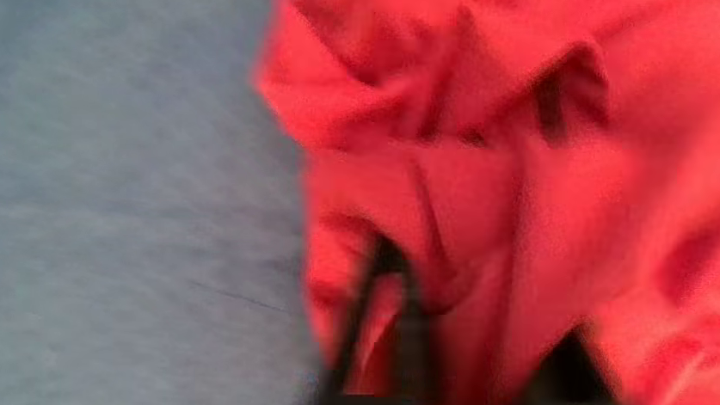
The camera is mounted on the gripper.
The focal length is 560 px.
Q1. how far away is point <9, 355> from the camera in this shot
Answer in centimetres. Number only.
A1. 18.8

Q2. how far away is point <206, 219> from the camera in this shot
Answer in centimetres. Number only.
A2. 18.4

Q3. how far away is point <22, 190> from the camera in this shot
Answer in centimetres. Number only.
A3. 18.1

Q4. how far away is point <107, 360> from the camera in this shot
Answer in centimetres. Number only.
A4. 18.7

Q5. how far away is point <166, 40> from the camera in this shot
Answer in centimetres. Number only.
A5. 17.7

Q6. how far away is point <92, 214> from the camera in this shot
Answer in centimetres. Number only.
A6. 18.3

